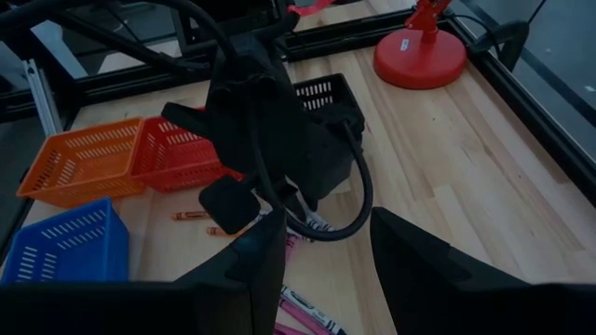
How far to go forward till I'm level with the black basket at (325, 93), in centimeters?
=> 39.0
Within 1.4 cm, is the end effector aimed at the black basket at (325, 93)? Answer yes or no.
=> no
